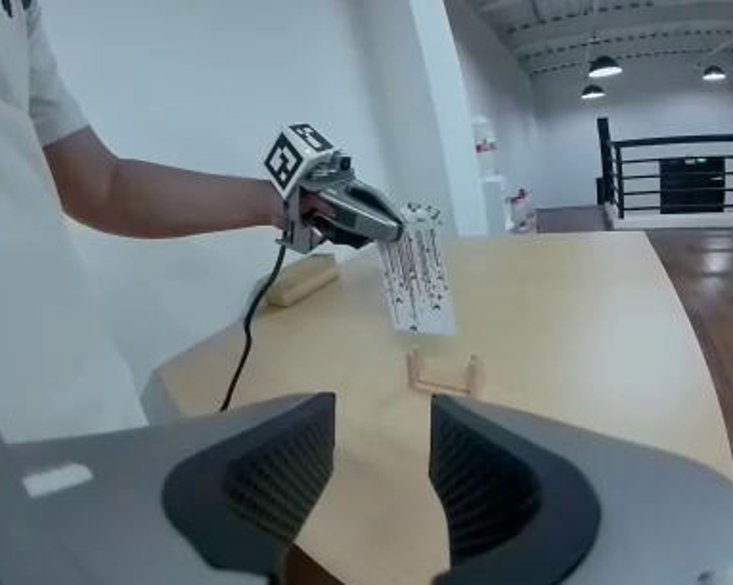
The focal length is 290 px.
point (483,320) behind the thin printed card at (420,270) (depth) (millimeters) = 208
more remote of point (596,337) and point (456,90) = point (456,90)
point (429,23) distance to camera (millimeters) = 1066
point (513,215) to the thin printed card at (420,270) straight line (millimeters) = 2689
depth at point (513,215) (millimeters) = 2526
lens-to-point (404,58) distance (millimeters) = 1085
